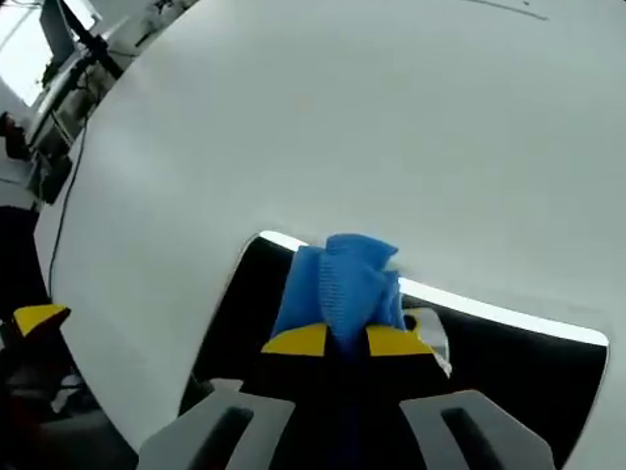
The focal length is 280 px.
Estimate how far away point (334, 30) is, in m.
0.26
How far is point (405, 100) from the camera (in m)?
0.19
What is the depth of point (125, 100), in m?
0.36
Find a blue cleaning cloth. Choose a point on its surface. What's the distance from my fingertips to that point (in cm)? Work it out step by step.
Where the fingertips would meet: at (354, 316), depth ≈ 12.8 cm
Blue cleaning cloth: at (338, 287), depth ≈ 11.0 cm
Ahead = object depth - fingertip depth = 11.0 - 12.8 = -1.8 cm
Right of the fingertips ≈ -0.9 cm
Down from the fingertips ≈ -2.1 cm
Distance = √(ahead² + right² + down²) = √((-1.8)² + (-0.9)² + (-2.1)²) = 2.9 cm
